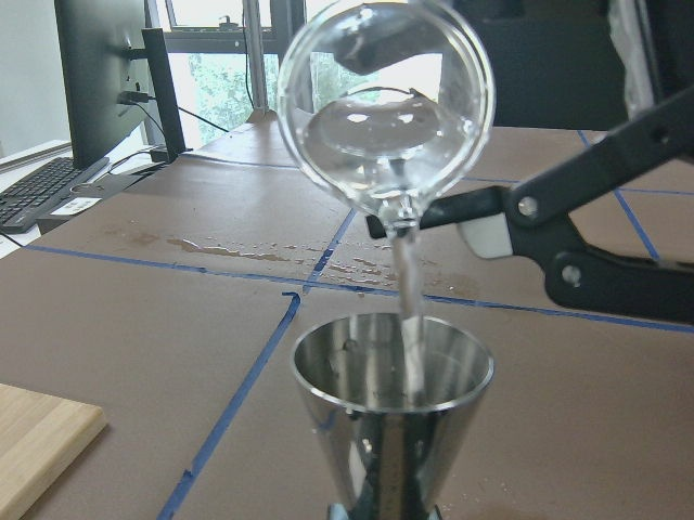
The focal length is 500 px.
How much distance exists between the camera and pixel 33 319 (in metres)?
0.520

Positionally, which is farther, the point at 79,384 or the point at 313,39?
the point at 79,384

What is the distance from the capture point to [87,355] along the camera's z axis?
0.468m

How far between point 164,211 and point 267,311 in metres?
0.338

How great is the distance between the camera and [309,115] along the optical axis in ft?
0.675

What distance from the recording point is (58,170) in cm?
121.6

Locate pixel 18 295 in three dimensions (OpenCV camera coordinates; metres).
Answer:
(-0.367, 0.036, 0.561)

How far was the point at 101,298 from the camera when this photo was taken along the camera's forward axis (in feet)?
1.820

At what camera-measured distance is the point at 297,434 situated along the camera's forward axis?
1.251 feet

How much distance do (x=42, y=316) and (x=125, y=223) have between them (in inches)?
9.30

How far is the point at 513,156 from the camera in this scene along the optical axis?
998mm

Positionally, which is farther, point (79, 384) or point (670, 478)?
point (79, 384)

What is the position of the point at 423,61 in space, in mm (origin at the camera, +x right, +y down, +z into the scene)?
(29, -78, 195)

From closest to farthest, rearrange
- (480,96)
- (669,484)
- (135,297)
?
(480,96)
(669,484)
(135,297)

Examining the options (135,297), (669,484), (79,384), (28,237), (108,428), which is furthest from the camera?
(28,237)

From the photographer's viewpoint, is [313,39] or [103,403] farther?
[103,403]

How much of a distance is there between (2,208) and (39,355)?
0.713 m

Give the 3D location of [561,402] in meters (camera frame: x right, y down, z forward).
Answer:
(0.172, 0.113, 0.407)

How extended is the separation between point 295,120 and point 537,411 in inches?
12.36

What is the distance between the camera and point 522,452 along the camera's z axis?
0.364 meters

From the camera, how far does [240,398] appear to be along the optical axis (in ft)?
1.369

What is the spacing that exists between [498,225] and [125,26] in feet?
3.417
